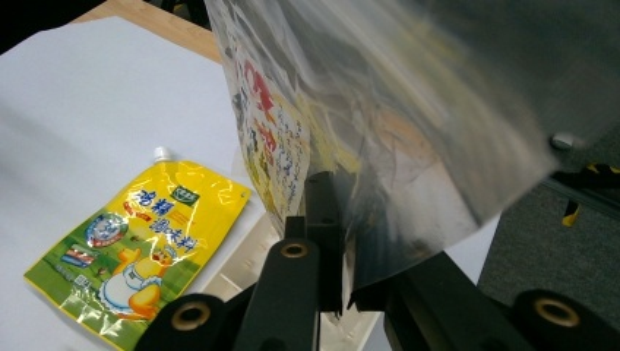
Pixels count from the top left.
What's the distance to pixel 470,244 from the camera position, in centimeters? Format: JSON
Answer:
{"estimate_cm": 37.0}
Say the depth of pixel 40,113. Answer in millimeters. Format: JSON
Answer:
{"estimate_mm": 456}
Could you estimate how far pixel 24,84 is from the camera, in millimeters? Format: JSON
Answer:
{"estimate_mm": 484}
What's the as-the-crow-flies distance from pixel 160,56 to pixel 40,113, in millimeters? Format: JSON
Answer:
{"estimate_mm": 192}
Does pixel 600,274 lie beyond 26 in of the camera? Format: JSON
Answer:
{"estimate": true}
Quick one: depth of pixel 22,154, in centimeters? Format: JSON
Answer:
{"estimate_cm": 42.0}
